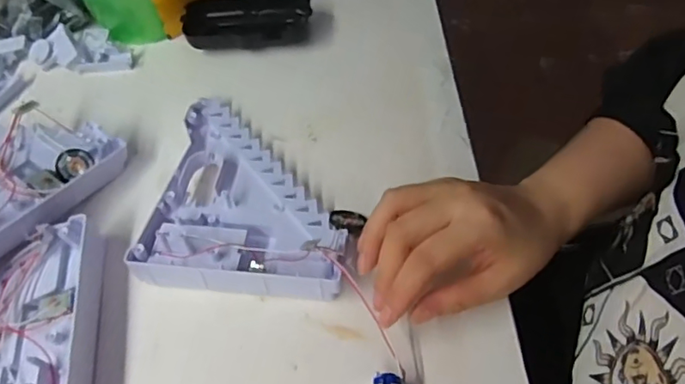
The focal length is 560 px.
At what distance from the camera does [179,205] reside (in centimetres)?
38.9

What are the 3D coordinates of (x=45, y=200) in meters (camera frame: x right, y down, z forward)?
(-0.200, 0.006, 0.378)

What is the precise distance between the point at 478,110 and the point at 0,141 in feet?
4.16

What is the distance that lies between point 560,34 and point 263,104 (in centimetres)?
124.7

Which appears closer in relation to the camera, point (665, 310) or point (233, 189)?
point (665, 310)

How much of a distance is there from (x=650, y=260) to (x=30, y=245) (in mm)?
378

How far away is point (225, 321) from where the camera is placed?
354 mm

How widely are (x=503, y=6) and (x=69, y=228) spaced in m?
1.37

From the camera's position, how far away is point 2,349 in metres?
0.34

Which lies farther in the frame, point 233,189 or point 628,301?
point 233,189

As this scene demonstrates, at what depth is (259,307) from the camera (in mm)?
358

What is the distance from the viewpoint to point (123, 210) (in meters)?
0.41

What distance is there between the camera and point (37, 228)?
0.38 meters

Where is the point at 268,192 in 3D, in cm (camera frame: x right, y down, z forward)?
(-5.2, 0.0, 39.0)

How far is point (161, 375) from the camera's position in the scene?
340 millimetres

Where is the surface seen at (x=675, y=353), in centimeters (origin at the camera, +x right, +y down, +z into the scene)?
(16.1, 7.8, 26.8)

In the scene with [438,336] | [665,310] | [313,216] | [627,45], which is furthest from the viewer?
[627,45]

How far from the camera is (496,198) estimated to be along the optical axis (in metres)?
0.33

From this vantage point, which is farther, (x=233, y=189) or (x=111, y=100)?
(x=111, y=100)

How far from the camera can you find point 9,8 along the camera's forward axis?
0.51 meters

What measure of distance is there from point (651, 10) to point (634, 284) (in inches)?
59.61

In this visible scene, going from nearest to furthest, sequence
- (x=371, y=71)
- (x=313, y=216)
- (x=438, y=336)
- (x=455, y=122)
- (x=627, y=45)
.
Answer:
(x=438, y=336) < (x=313, y=216) < (x=455, y=122) < (x=371, y=71) < (x=627, y=45)

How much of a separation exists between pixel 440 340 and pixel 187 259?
0.541 ft
